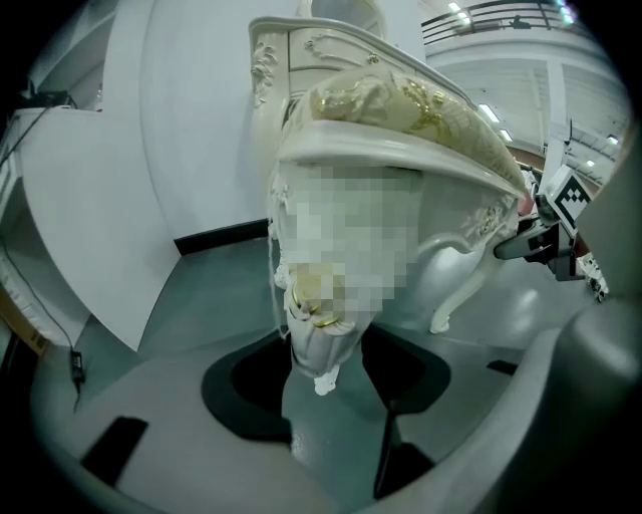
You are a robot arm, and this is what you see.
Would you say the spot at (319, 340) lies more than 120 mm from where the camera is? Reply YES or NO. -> NO.
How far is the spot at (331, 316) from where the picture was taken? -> 60 mm.
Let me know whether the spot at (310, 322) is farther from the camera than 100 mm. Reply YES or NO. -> NO.
